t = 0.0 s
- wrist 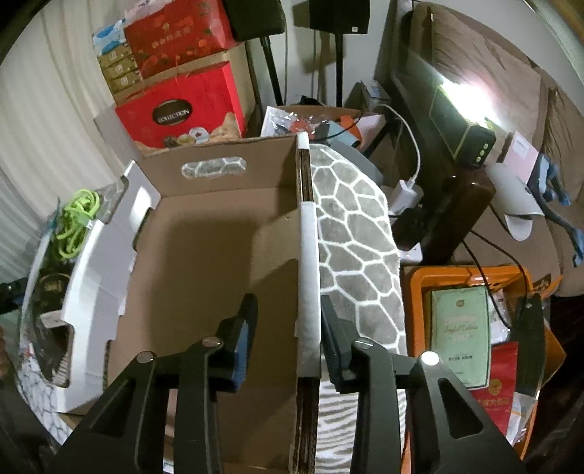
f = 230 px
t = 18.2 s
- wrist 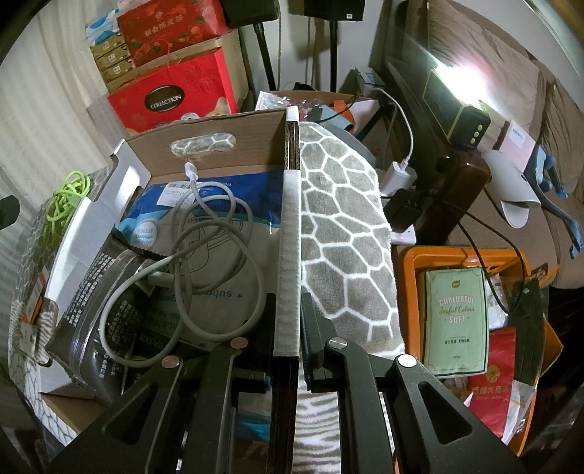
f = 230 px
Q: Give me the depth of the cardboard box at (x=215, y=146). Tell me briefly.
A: The cardboard box at (x=215, y=146) sits 0.193 m from the camera.
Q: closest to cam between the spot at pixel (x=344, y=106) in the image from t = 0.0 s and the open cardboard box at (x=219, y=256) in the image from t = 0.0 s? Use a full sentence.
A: In the comparison between the spot at pixel (x=344, y=106) in the image from t = 0.0 s and the open cardboard box at (x=219, y=256) in the image from t = 0.0 s, the closer to the camera is the open cardboard box at (x=219, y=256) in the image from t = 0.0 s.
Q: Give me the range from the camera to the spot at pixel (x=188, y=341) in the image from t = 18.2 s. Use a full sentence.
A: From where the picture was taken, the spot at pixel (x=188, y=341) in the image from t = 18.2 s is about 0.129 m away.
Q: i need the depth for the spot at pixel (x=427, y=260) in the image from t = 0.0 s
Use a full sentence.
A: The depth of the spot at pixel (x=427, y=260) in the image from t = 0.0 s is 0.386 m.
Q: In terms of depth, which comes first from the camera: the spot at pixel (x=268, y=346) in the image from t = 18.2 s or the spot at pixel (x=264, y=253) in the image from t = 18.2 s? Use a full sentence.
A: The nearer to the camera, of the spot at pixel (x=268, y=346) in the image from t = 18.2 s and the spot at pixel (x=264, y=253) in the image from t = 18.2 s, is the spot at pixel (x=268, y=346) in the image from t = 18.2 s.
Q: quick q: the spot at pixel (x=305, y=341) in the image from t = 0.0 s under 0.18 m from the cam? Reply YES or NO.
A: YES
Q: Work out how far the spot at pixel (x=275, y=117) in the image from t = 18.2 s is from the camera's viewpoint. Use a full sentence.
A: The camera sees the spot at pixel (x=275, y=117) in the image from t = 18.2 s at a depth of 0.166 m.
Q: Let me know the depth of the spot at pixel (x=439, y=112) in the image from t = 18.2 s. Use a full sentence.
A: Judging by eye, the spot at pixel (x=439, y=112) in the image from t = 18.2 s is 0.269 m from the camera.
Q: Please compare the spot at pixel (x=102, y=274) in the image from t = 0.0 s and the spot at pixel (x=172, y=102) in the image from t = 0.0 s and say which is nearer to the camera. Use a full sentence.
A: Between the spot at pixel (x=102, y=274) in the image from t = 0.0 s and the spot at pixel (x=172, y=102) in the image from t = 0.0 s, the one closer to the camera is the spot at pixel (x=102, y=274) in the image from t = 0.0 s.
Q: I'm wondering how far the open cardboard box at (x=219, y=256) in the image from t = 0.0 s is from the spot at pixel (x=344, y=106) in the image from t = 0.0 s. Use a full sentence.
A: The real-world distance between the spot at pixel (x=344, y=106) in the image from t = 0.0 s and the open cardboard box at (x=219, y=256) in the image from t = 0.0 s is approximately 0.988 m.
